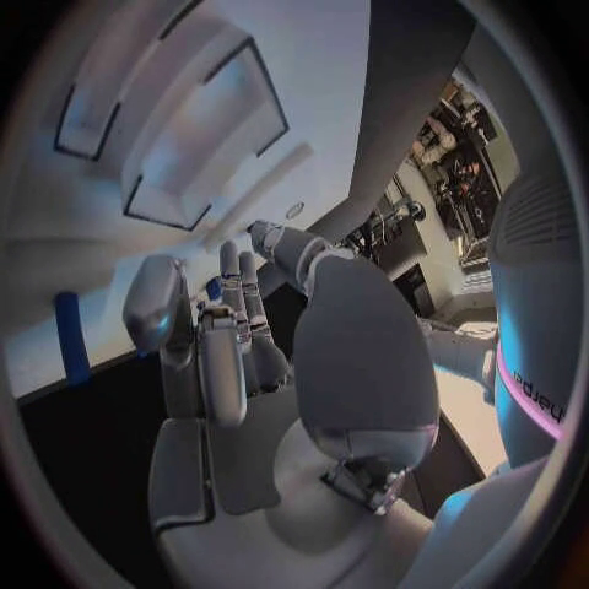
Q: How much distance separates the camera from the spot at (264,204)?
Options: 69 millimetres | 128 millimetres
A: 128 millimetres
Q: The spot at (335,203) nearer to the lens than the spot at (258,144)?
Options: No | Yes
A: No
Q: how much further back is the spot at (273,201) compared to the spot at (178,225)
Options: 110 millimetres | 38 millimetres | 22 millimetres | 65 millimetres
A: 65 millimetres
Q: How far is the spot at (264,204) located from the spot at (273,201)?
A: 9 millimetres
Q: Tell me the distance from the camera to the spot at (405,237).
Options: 1282 millimetres | 2419 millimetres
A: 1282 millimetres
Q: Kindly provide the distance between the spot at (178,225) and the spot at (374,184).
Options: 578 millimetres | 335 millimetres
A: 335 millimetres
Q: What depth does the camera see the spot at (374,184) at?
Options: 591 millimetres | 866 millimetres | 275 millimetres | 403 millimetres
A: 275 millimetres
